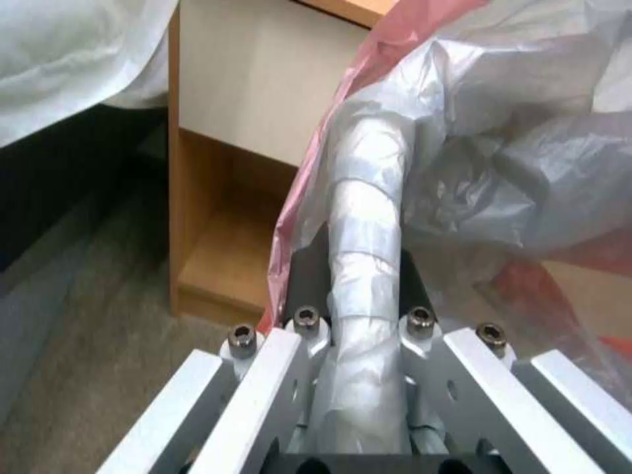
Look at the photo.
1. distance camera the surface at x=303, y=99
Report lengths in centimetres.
40.9 cm from the camera.
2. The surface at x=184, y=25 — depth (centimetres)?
Somewhere near 38.5 cm.
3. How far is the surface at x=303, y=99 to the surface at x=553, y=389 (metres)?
Roughly 0.376 m.
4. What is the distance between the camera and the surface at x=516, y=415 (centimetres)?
Around 6.5 cm.
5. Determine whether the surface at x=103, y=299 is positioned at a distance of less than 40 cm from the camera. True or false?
false
